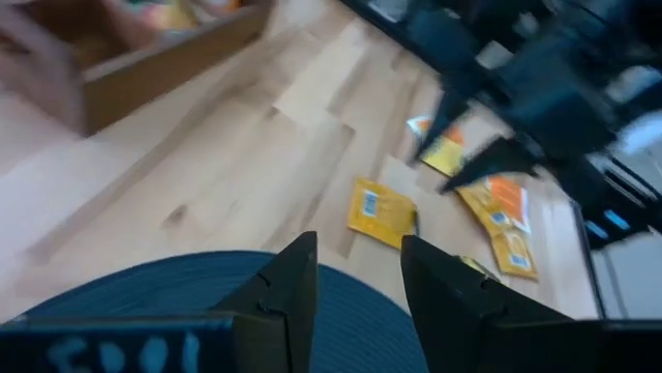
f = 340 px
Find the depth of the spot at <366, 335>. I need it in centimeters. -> 24.5
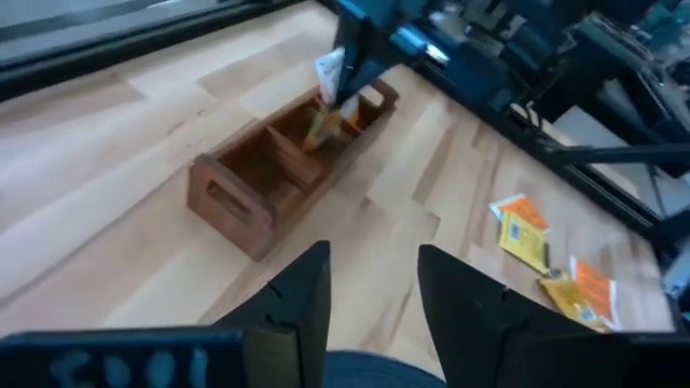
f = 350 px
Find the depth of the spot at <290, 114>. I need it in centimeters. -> 34.1
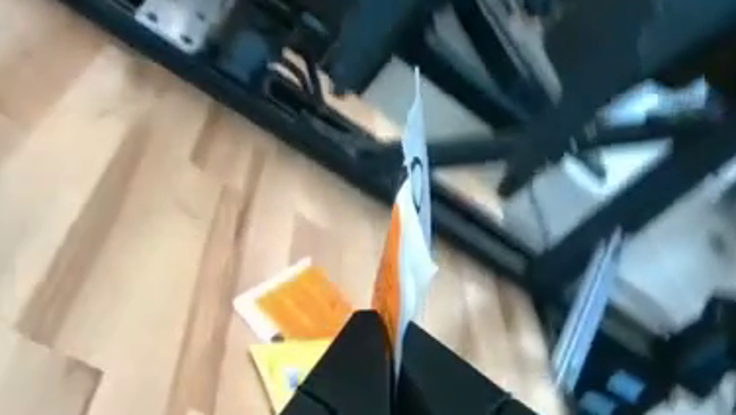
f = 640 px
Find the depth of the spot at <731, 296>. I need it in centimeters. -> 71.2
